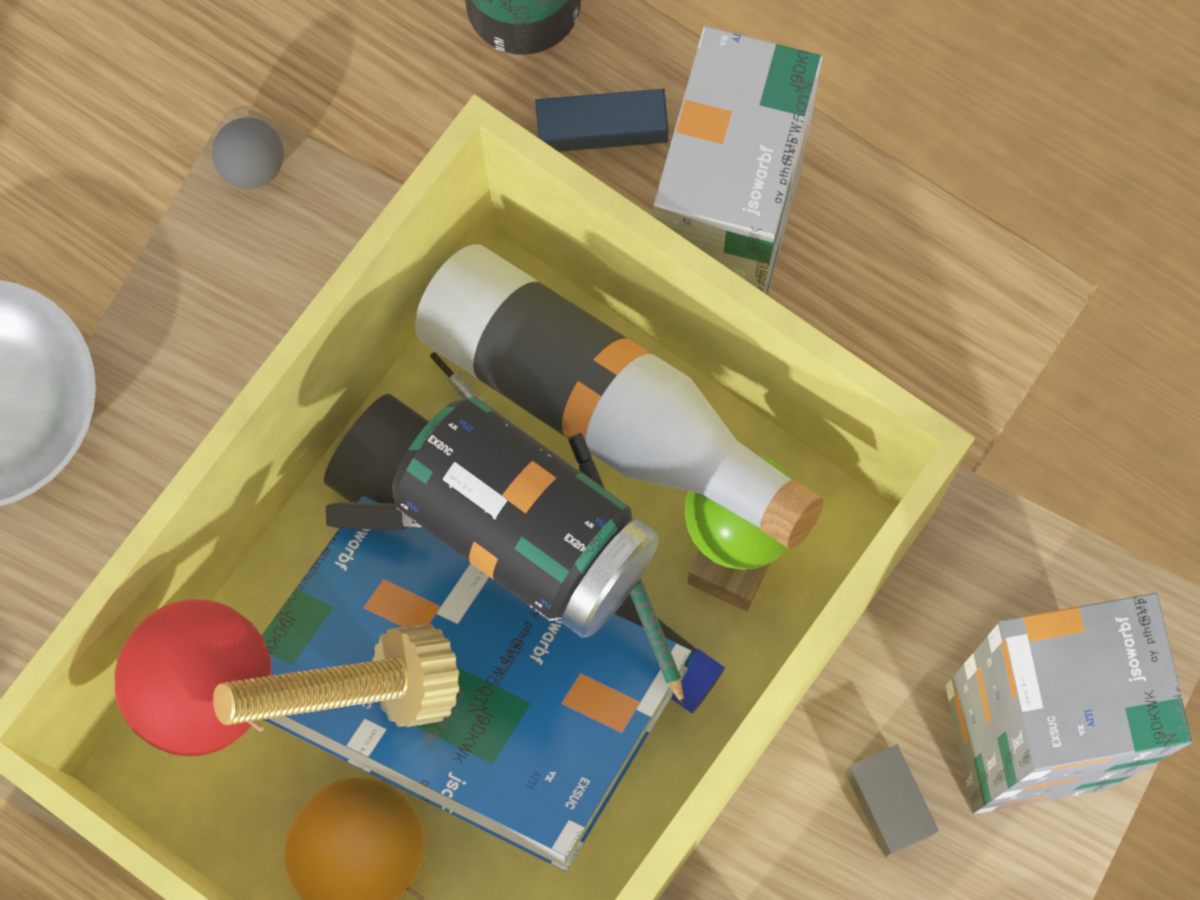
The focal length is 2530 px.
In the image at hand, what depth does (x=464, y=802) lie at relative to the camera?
1223mm

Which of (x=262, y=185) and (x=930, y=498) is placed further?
(x=262, y=185)

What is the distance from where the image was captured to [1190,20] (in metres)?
2.425

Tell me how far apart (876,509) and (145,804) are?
423 mm

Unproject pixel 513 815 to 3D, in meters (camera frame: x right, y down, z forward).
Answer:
(-0.042, 0.176, 1.220)

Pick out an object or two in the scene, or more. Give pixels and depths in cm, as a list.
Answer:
- bolt (391, 678): 121.7 cm

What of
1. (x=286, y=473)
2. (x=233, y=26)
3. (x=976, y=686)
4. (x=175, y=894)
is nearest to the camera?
(x=175, y=894)

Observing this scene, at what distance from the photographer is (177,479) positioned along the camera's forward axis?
121.6cm

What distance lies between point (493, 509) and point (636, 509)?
0.189 meters

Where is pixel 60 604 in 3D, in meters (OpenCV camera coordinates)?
(-0.293, 0.084, 1.375)

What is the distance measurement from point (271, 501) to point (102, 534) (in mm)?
103

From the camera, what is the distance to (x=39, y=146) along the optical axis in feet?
4.717

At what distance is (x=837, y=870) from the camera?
1337mm

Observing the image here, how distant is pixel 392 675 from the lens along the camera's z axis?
1.216 metres

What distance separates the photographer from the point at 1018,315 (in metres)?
1.407

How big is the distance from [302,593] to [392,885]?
0.507 ft

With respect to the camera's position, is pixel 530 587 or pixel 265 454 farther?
pixel 265 454

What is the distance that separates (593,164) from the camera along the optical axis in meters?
1.431
